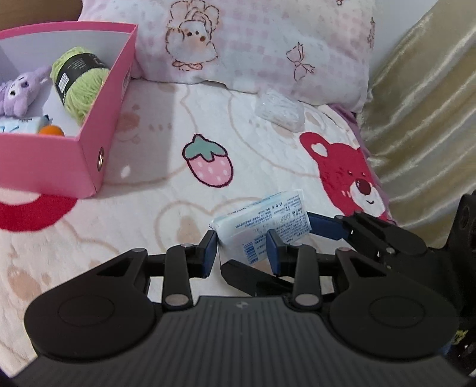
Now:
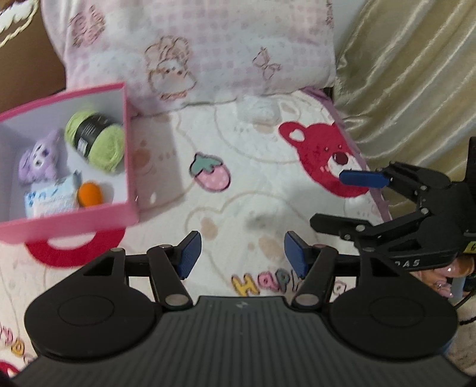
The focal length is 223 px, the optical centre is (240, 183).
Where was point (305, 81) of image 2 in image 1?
[335, 96]
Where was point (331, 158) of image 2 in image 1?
[354, 183]
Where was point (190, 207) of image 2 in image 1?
[171, 197]
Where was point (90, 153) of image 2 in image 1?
[68, 91]
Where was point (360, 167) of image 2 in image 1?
[382, 203]
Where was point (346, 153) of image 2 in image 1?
[369, 183]
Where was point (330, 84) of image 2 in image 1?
[358, 109]
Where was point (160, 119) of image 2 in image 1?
[164, 88]
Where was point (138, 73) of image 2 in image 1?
[156, 26]
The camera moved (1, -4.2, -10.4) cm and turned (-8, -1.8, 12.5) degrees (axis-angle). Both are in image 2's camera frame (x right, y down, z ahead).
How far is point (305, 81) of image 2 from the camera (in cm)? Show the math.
Same point in image 1: (335, 96)
Lens distortion: too large to triangulate
Estimated depth ~ 50.8 cm
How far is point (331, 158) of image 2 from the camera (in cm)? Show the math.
Same point in image 1: (354, 183)
Lens distortion: too large to triangulate
Estimated depth ~ 47.5 cm
